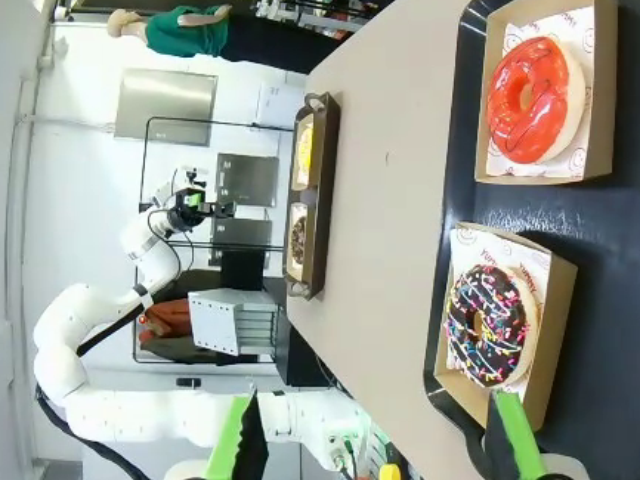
### How far does the dark sprinkled donut @ (487, 319) lie from the point of view of this shot? No need to be exact.
15 inches

### Which one is deeper in the image, the spot at pixel (268, 21) or the box @ (556, 307)?
the spot at pixel (268, 21)

### How far does the camera sit from the red-iced donut @ (534, 96)? No need to be exact.
14 inches

### what depth is the spot at pixel (158, 118) at
No need to be exact.
170 inches

### Give me the depth of the spot at pixel (294, 437). No need to be exact.
44 inches

### How far is the spot at pixel (529, 64) from where the picture was taken? No need to be exact.
14 inches

### Is the spot at pixel (475, 197) more than 10 inches from where the picture was taken? True or false?
true

### What is the depth value of the spot at pixel (42, 14)? No need to be exact.
148 inches

